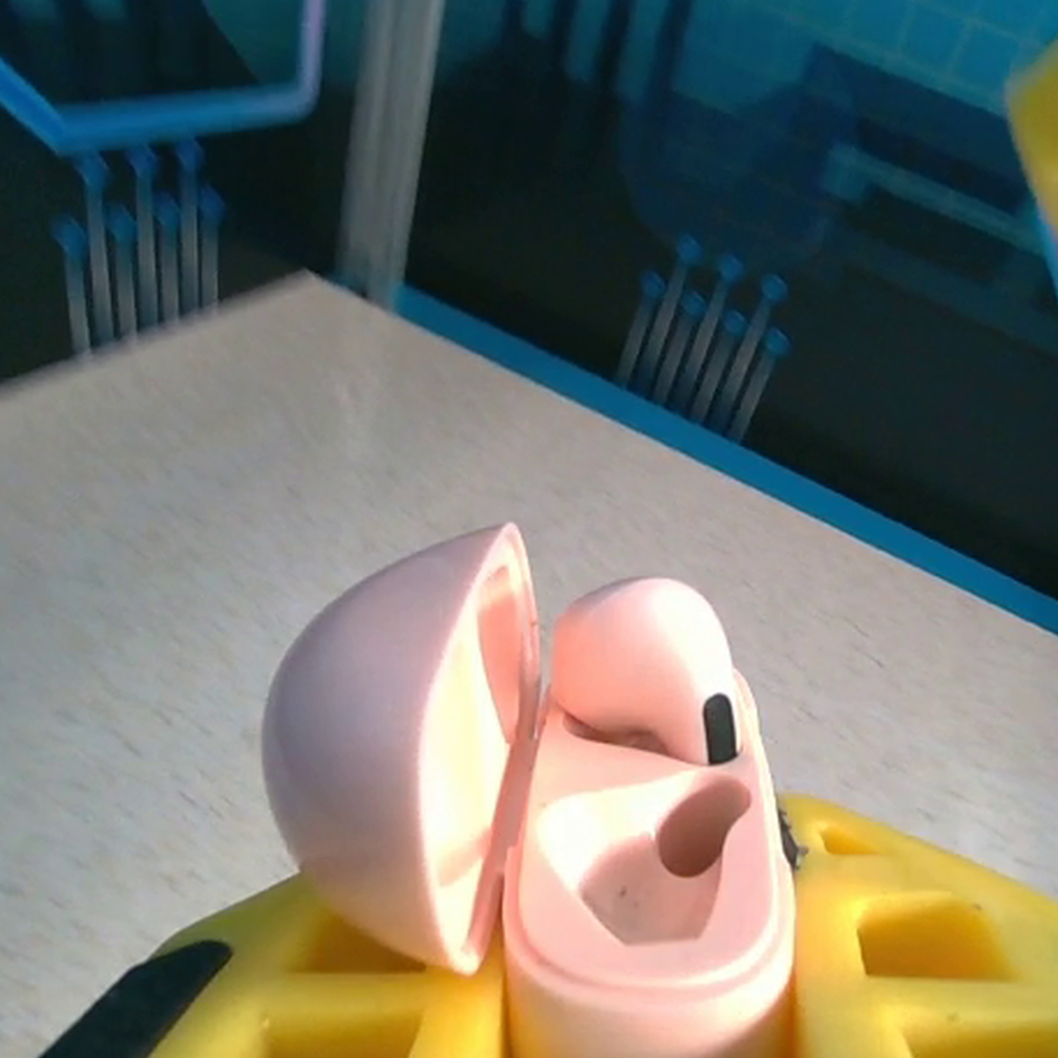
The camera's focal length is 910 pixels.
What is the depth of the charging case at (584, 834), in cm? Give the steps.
True span ~ 4.1 cm
Opposite edges: (329, 609), (785, 1012)
Span in pixels = sqrt((785 - 329)**2 + (1012 - 609)**2) = 609 px
Depth = focal length * true span / span in pixels = 910 * 4.1 / 609 = 6.1 cm
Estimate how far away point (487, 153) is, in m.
0.733
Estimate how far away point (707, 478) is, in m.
0.695
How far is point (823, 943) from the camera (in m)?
0.061
